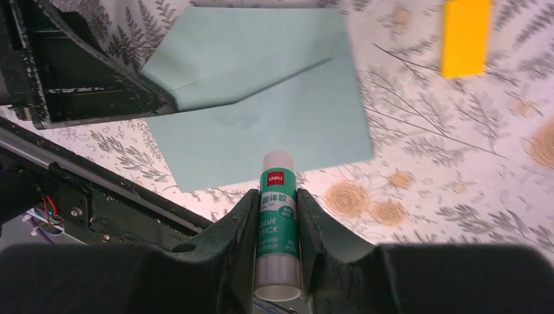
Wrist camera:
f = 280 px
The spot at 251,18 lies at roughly 23.0 centimeters from the camera.
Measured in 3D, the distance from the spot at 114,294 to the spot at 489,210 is 29.5 centimeters.
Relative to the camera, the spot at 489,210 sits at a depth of 24.4 centimeters.
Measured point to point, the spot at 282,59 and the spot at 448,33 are 12.2 centimeters apart.
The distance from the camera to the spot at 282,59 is 23.8 centimeters.
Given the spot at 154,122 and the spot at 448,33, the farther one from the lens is the spot at 154,122.
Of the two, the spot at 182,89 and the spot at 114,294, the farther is the spot at 182,89.
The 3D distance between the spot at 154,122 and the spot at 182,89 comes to 5.5 centimeters.
